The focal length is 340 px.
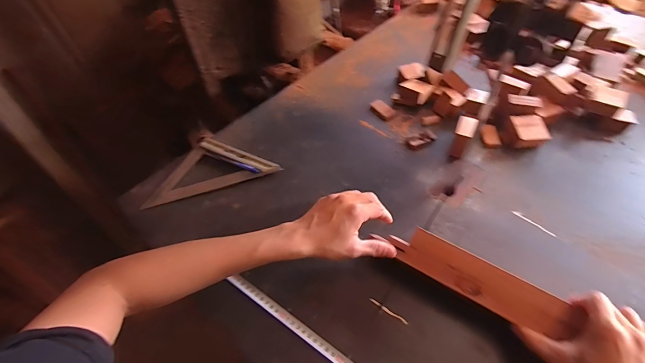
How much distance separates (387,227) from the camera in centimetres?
55.6

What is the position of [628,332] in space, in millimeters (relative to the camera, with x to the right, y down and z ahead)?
(318, 156, 352)

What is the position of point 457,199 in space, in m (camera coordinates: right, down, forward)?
(0.238, 0.031, 0.598)

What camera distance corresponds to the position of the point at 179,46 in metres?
1.081

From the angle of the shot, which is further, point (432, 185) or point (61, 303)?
point (432, 185)

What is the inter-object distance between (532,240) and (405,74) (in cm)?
43.6

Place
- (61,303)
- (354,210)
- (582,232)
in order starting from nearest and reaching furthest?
(61,303)
(354,210)
(582,232)

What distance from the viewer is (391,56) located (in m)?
0.865

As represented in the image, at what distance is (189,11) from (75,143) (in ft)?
2.559

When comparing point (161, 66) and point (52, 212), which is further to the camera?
point (52, 212)

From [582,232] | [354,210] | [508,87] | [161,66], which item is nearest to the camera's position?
[354,210]

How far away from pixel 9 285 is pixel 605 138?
1869 millimetres

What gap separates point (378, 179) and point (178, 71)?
0.859 m

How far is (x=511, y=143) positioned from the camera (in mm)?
662

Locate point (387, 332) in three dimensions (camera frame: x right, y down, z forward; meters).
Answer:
(0.092, 0.212, 0.477)

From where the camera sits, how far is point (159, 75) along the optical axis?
3.679ft

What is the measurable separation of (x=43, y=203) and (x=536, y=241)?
59.29 inches

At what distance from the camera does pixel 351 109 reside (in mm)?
741

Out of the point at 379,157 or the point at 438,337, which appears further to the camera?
the point at 379,157

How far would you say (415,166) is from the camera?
0.637m

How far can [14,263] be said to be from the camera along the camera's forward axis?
123.1cm

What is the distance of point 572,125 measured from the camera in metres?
0.710

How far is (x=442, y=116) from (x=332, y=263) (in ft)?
1.341
